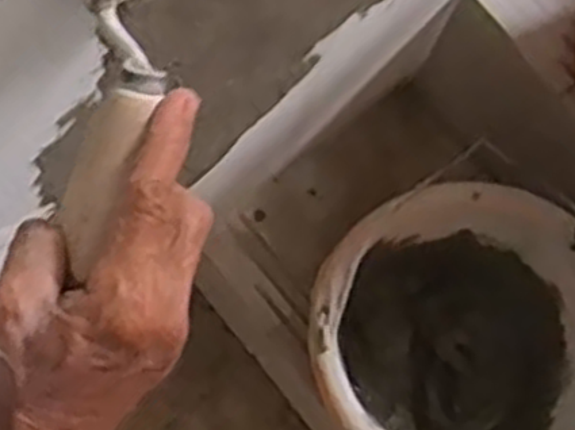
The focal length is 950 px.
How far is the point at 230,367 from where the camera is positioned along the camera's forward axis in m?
1.053

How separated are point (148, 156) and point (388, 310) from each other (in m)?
0.594

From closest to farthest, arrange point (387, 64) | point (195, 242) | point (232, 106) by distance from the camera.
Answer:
point (195, 242) → point (232, 106) → point (387, 64)

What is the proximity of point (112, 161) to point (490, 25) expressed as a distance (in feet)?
1.767

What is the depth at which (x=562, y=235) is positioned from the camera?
2.641ft

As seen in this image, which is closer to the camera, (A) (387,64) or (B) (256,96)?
(B) (256,96)

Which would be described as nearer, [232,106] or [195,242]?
[195,242]

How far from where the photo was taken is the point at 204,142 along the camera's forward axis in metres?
0.694

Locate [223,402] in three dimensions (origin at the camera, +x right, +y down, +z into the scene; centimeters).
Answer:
(-7.1, 20.9, 104.7)

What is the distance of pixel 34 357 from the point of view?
1.154 ft

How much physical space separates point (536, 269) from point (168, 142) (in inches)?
20.97

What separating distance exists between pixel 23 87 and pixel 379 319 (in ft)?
1.880

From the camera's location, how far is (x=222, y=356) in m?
1.055

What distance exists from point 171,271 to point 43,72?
4.54 inches

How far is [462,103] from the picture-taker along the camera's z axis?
872 mm

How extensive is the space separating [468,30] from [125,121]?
21.18 inches

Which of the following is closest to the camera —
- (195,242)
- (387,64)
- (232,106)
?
(195,242)

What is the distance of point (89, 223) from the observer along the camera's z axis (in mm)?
376

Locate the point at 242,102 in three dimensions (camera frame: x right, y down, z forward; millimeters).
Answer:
(-33, -80, 687)

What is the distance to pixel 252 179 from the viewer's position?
910 mm

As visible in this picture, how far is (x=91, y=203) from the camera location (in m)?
0.375

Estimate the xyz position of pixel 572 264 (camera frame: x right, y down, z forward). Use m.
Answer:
(0.226, 0.041, 0.804)
